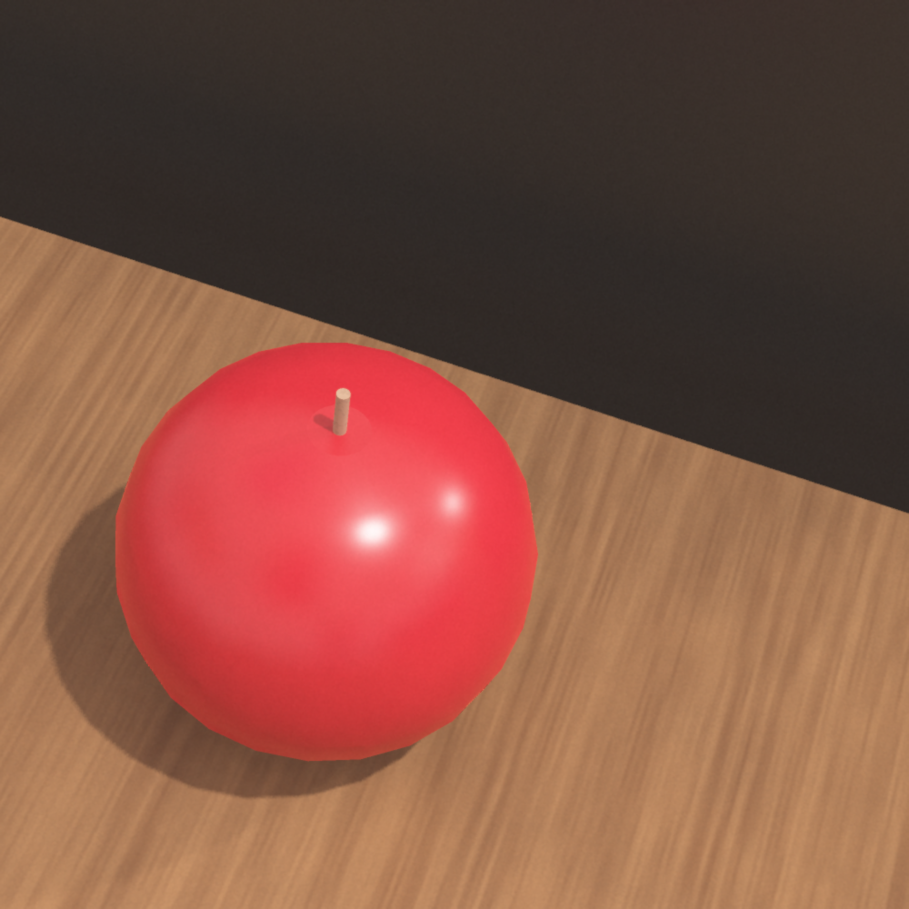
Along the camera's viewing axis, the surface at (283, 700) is 0.346 m out.
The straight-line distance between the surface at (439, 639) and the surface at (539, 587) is 0.079 m.
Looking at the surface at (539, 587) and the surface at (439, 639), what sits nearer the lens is the surface at (439, 639).
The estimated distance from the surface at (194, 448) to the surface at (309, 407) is 0.022 m.
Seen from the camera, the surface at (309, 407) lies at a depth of 0.351 m.
